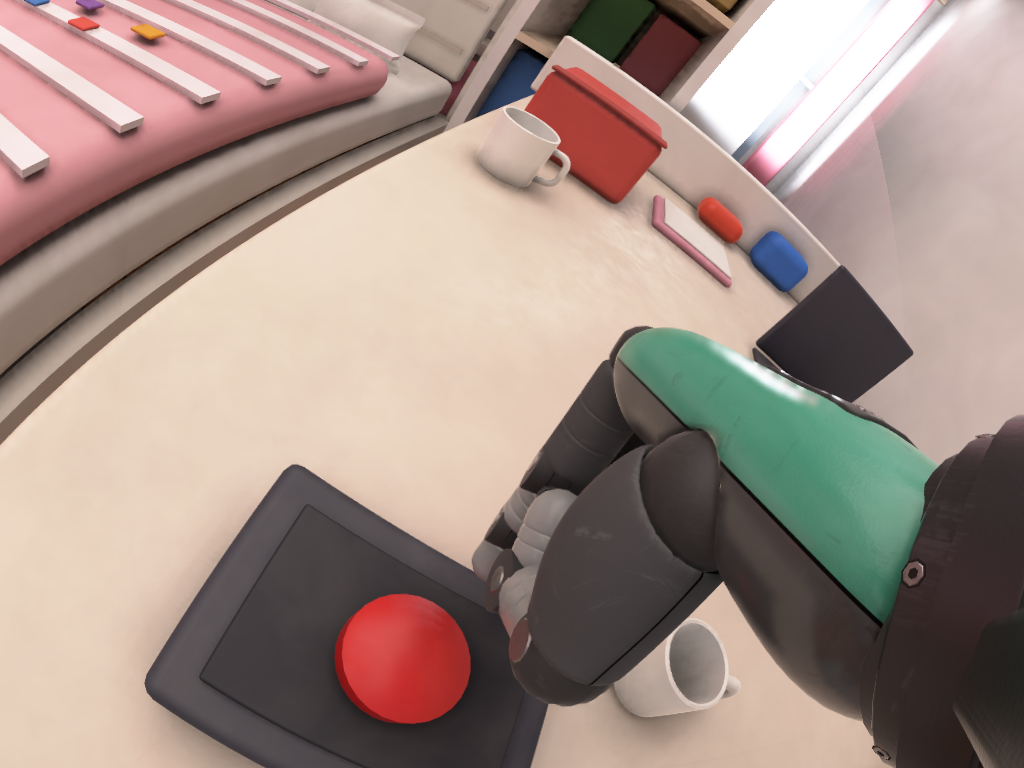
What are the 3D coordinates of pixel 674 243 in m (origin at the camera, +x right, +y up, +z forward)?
(0.331, 0.286, 0.956)

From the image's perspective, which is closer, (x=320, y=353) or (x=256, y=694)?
(x=256, y=694)

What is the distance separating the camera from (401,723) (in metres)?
0.170

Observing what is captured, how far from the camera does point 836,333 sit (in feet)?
2.546

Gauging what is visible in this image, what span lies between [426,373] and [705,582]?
334mm

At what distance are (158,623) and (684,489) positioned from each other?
0.861 feet

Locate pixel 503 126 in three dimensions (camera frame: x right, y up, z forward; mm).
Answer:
(-12, 367, 650)

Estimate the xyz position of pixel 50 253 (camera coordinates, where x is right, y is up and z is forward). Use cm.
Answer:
(-72.7, 20.6, 53.2)

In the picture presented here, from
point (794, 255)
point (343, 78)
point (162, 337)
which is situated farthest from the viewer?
point (794, 255)

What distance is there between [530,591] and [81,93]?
3.314 ft

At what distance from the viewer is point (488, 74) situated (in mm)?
1241

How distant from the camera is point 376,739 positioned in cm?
17.0

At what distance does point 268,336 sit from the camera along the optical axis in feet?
1.112

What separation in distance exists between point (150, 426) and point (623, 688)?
35.8cm

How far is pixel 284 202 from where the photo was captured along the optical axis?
1.140 m

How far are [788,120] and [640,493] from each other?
8.142ft

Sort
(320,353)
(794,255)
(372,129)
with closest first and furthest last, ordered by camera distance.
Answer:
(320,353)
(794,255)
(372,129)

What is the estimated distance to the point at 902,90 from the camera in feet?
4.668

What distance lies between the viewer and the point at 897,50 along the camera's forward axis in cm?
150.8

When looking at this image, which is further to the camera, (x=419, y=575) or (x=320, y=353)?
(x=320, y=353)

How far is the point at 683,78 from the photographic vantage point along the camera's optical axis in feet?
4.095

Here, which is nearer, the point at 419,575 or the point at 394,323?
the point at 419,575

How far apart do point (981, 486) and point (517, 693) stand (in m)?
0.230
